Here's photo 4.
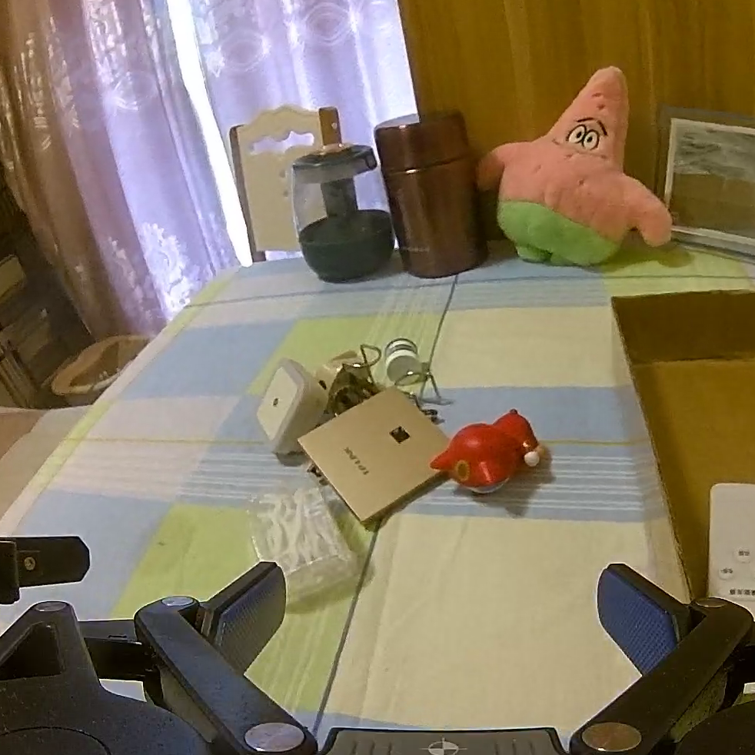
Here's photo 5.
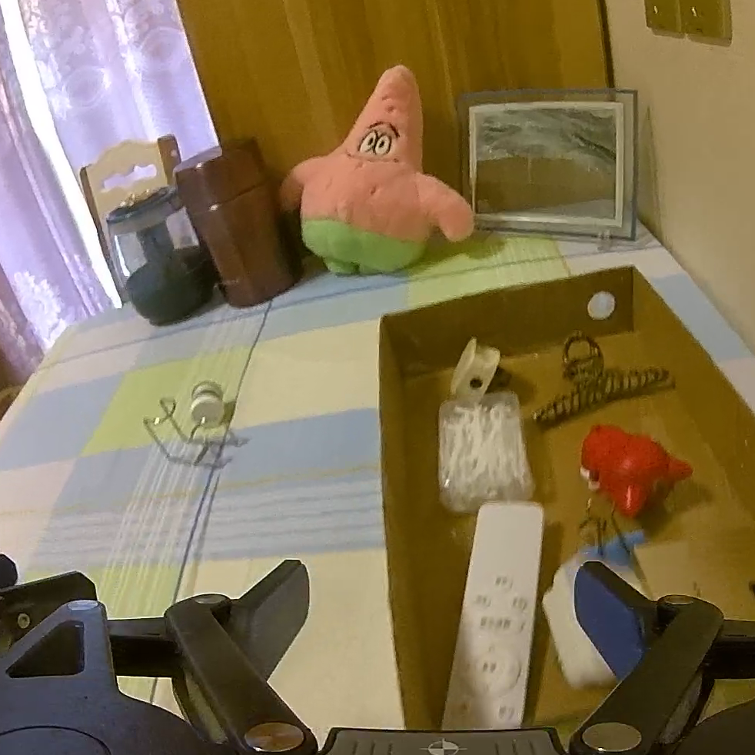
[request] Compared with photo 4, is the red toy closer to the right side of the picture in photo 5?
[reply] Yes.
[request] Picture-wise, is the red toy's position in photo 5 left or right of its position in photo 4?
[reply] Right.
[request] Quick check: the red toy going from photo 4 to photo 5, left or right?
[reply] Right.
